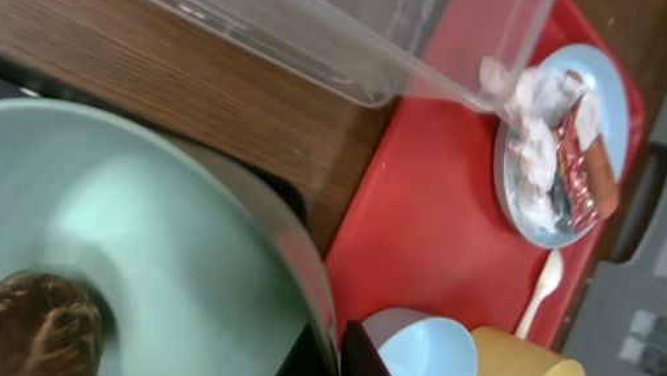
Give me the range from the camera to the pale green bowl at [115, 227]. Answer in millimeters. Roughly 142 mm from the viewpoint.
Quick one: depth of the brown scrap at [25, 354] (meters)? It's roughly 0.119 m from the lens.
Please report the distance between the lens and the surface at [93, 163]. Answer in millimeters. Close to 130 mm.
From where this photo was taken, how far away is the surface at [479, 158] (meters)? Somewhere near 0.359 m.
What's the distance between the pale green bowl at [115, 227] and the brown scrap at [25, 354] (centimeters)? ~4.3 cm
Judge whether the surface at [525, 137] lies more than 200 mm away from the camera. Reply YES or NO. YES.
